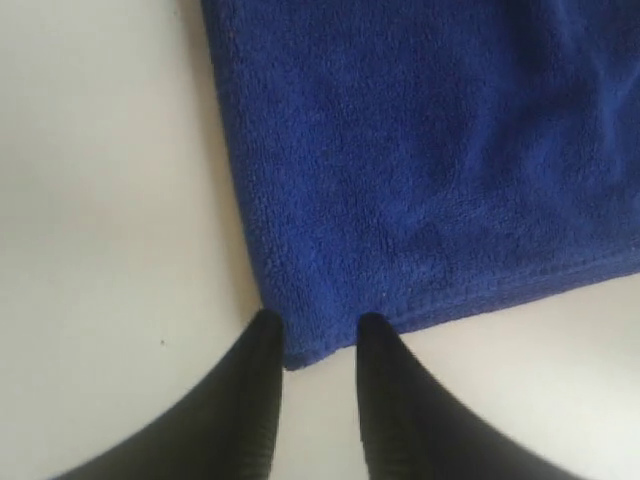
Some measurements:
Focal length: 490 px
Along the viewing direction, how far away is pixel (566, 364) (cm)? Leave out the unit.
20.7
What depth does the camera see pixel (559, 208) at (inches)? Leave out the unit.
7.6
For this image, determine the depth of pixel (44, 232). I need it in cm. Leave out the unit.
15.2
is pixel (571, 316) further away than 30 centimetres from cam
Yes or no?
No
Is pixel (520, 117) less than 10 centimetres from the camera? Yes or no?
No
